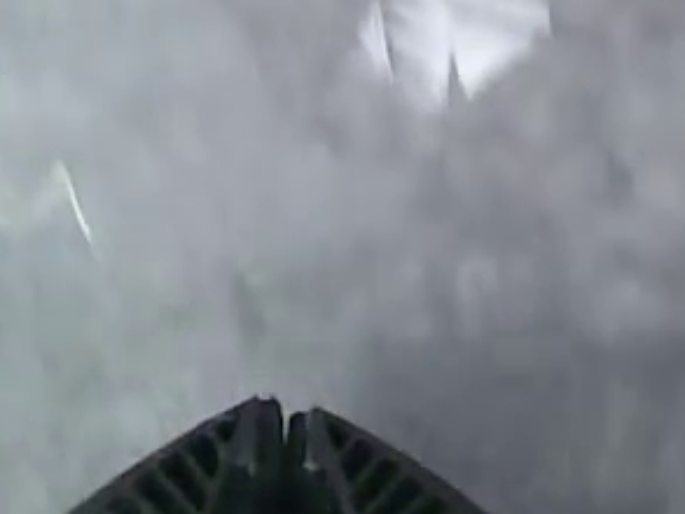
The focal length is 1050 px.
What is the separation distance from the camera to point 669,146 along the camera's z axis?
0.152 m

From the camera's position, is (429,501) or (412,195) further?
(412,195)

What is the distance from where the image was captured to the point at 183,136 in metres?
0.163

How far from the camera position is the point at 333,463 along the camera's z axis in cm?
11.9

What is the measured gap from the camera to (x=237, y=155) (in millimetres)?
161

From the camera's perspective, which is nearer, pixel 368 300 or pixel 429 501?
pixel 429 501

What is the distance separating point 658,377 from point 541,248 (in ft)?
0.079

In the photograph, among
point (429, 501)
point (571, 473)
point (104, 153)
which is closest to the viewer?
point (429, 501)

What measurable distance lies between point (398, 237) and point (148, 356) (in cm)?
4.1

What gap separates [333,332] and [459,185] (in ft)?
0.094

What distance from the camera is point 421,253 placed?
0.154m

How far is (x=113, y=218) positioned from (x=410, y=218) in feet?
0.149

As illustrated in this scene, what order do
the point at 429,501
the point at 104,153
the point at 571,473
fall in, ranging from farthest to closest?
the point at 104,153 > the point at 571,473 > the point at 429,501

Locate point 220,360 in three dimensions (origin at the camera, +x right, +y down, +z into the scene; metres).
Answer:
(-0.018, 0.015, 0.154)

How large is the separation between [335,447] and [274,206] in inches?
1.82

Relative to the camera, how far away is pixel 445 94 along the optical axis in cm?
15.9

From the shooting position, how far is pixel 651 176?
0.152m

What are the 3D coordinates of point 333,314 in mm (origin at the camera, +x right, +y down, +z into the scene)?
(-1, 8, 153)

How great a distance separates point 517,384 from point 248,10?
0.072m

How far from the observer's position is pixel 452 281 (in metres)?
0.152

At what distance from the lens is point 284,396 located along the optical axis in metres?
0.151

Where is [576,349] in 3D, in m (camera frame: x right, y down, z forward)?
(0.033, 0.013, 0.147)

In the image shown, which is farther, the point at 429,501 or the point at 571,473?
the point at 571,473
